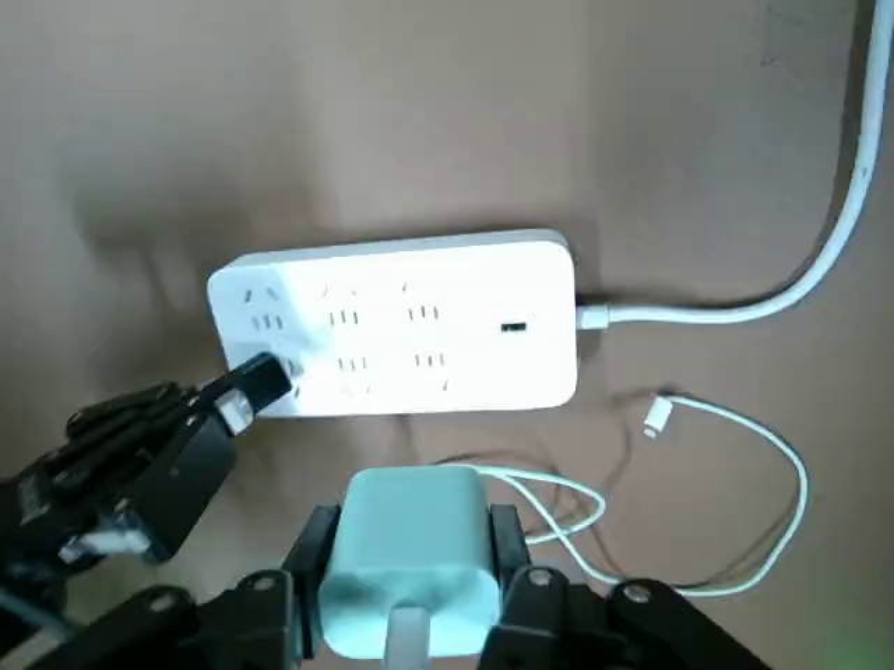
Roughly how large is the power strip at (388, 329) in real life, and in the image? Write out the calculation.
Actual size: about 18.1 cm
Opposite edges: (221, 341), (574, 316)
Apparent size = sqrt((574 - 221)^2 + (341 - 316)^2) = 354 px
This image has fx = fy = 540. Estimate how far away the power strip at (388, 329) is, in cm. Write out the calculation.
Depth = focal length * actual size / apparent size = 540 * 18.1 / 354 = 27.6 cm
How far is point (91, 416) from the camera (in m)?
0.253
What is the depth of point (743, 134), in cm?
24.5
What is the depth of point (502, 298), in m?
0.258
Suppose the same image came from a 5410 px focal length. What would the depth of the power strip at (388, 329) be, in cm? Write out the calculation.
Depth = focal length * actual size / apparent size = 5410 * 18.1 / 354 = 276.6 cm
